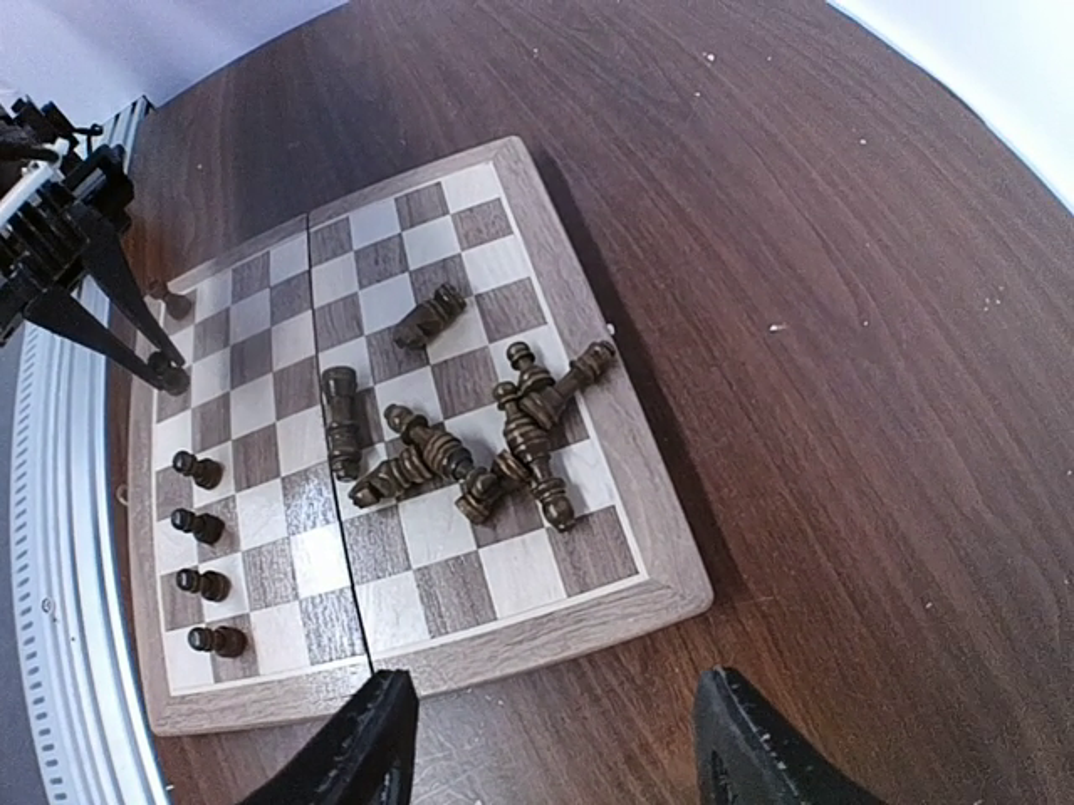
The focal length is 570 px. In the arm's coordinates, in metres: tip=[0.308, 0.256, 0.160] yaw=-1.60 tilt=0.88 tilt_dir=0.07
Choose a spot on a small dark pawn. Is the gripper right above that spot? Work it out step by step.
Small dark pawn: pixel (225, 641)
Spot straight below the gripper: (598, 677)
Error right in the picture: about -0.165 m
Error up in the picture: about 0.006 m
Picture right, in the arm's axes = (cos(yaw), sin(yaw)) = (cos(-1.60), sin(-1.60)) = (-0.029, -1.000)
Picture up, in the arm's axes = (-sin(yaw), cos(yaw)) = (1.000, -0.029)
Move = error right * picture right + error up * picture up = -0.165 * (-0.029, -1.000) + 0.006 * (1.000, -0.029) = (0.011, 0.165) m
Target = tip + move = (0.308, 0.256) + (0.011, 0.165) = (0.319, 0.421) m
Length of the move = sqrt(0.011^2 + 0.165^2) = 0.165 m
Lined up (within 0.02 m)? 0.165 >= 0.02, so no
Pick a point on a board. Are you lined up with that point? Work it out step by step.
Board: pixel (348, 591)
Spot straight below the gripper: (598, 677)
Error right in the picture: about -0.106 m
Error up in the picture: about 0.036 m
Picture right, in the arm's axes = (cos(yaw), sin(yaw)) = (cos(-1.60), sin(-1.60)) = (-0.029, -1.000)
Picture up, in the arm's axes = (-sin(yaw), cos(yaw)) = (1.000, -0.029)
Move = error right * picture right + error up * picture up = -0.106 * (-0.029, -1.000) + 0.036 * (1.000, -0.029) = (0.039, 0.105) m
Target = tip + move = (0.308, 0.256) + (0.039, 0.105) = (0.347, 0.361) m
Length of the move = sqrt(0.039^2 + 0.105^2) = 0.112 m
Lined up (within 0.02 m)? 0.112 >= 0.02, so no
